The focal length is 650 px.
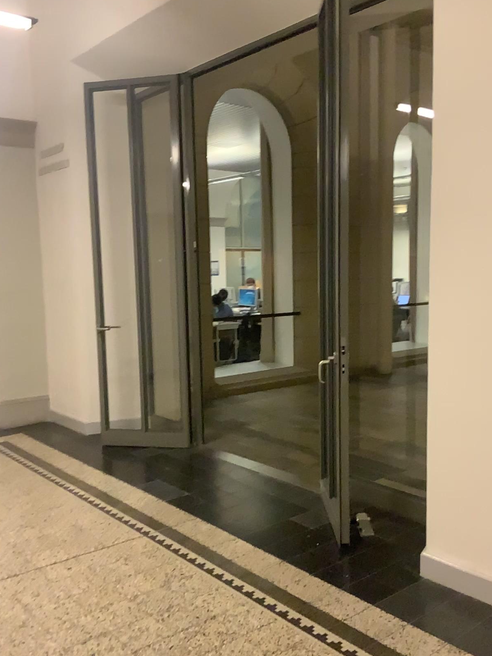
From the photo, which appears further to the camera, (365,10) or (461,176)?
(365,10)

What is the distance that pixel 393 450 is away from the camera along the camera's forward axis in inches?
185

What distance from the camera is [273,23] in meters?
4.45

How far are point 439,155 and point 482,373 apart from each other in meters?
1.02

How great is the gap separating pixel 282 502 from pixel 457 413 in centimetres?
157

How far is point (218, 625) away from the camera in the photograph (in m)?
2.78

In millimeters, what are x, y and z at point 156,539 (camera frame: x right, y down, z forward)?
(-506, 1201, 3699)

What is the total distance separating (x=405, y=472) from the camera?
4.33m

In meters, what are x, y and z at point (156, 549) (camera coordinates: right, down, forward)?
(-0.49, 1.21, 3.58)

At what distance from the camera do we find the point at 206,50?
15.9 feet

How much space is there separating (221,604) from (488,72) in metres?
2.62

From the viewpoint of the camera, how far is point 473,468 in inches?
117

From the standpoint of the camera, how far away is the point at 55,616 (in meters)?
2.90

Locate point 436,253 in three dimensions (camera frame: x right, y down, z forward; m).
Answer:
(0.90, -0.35, 3.07)

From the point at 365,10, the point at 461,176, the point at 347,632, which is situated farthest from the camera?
the point at 365,10

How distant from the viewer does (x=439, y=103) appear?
9.90 feet

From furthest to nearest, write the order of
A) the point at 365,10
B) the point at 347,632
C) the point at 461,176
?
1. the point at 365,10
2. the point at 461,176
3. the point at 347,632

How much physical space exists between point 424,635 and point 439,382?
3.66ft

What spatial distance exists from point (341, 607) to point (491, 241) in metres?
1.75

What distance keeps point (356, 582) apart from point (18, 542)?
1.92m

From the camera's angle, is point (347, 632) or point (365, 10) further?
point (365, 10)

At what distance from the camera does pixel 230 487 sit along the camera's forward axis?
4.53 m
